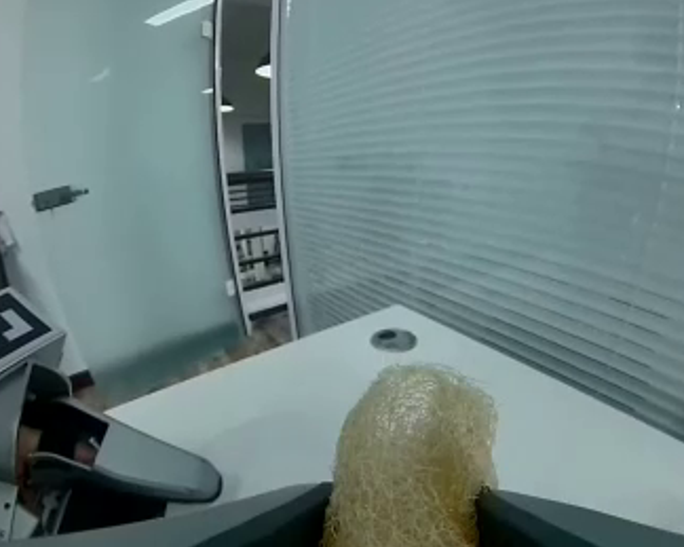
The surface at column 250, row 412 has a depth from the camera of 31 cm.
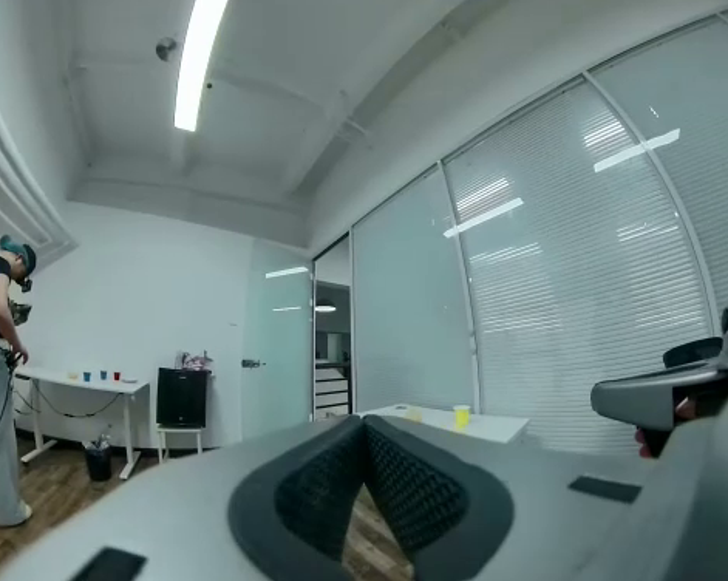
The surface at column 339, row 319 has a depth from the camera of 334 cm.
